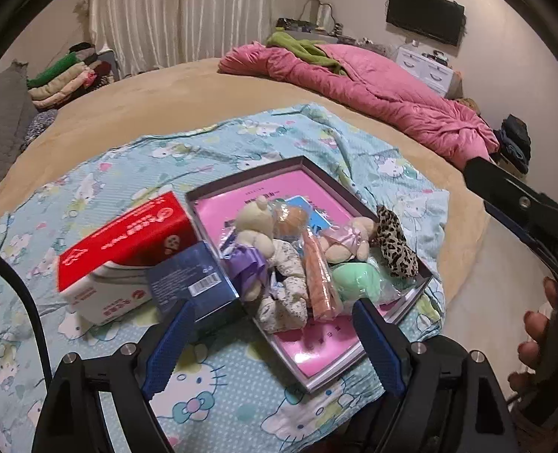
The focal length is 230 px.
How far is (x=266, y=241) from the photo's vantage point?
8.42 inches

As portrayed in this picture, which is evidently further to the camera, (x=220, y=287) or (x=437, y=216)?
(x=437, y=216)

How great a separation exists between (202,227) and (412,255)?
0.281m

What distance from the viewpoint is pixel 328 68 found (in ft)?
2.743

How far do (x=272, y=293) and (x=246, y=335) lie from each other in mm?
58

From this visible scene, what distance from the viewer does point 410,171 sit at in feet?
1.504

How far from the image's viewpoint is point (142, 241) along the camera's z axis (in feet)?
0.649

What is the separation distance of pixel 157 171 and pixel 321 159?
333mm

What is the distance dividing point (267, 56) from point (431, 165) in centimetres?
79.9

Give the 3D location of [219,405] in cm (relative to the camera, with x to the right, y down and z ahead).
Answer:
(-5.8, 17.5, 17.0)

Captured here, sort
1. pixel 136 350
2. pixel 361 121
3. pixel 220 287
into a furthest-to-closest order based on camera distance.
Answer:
pixel 361 121, pixel 220 287, pixel 136 350

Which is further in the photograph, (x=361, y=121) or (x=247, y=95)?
(x=247, y=95)

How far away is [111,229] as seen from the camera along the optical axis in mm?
205

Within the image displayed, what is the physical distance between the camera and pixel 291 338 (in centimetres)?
22.2

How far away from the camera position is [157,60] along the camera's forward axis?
5.850ft

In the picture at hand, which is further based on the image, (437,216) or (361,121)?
(361,121)

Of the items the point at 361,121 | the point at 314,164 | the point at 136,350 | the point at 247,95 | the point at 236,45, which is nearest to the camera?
the point at 136,350

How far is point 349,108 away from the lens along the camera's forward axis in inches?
28.06

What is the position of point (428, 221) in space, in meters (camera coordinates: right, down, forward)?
(0.281, -0.013, 0.367)

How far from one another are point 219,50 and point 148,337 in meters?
3.128

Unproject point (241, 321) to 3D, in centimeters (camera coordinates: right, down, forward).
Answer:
(-4.2, 10.7, 24.1)

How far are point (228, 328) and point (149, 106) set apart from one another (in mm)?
793

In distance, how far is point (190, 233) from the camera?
0.225 m
